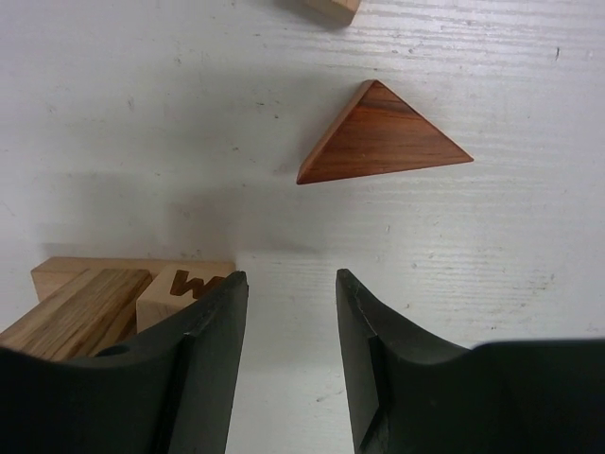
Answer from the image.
Depth reading at the wood block tower located at (x=104, y=303) in centimeters? Use a full sentence.
The z-distance from the camera to the wood block tower located at (x=104, y=303) is 13.2 cm.
More than 6 cm between the camera and the reddish-brown triangular block located at (x=382, y=136)?
Yep.
What distance separates the spot at (x=338, y=346) from the camera in centimeters? Use a full sentence.
The image puts the spot at (x=338, y=346) at a depth of 18.4 cm.
Depth-wise, the spot at (x=53, y=274) or the spot at (x=484, y=87): which comes first? Use a full sentence.
In the depth comparison of the spot at (x=53, y=274) and the spot at (x=484, y=87), the closer one is the spot at (x=484, y=87).
Give me the range from the camera to the spot at (x=407, y=162). (in centimeters) Use a full sentence.
The image puts the spot at (x=407, y=162) at a depth of 11.9 cm.
How far are the wood block tower located at (x=104, y=303) and the spot at (x=484, y=87) from each other in centimeters? Use a full sentence.
The distance of the wood block tower located at (x=104, y=303) from the spot at (x=484, y=87) is about 15.9 cm.
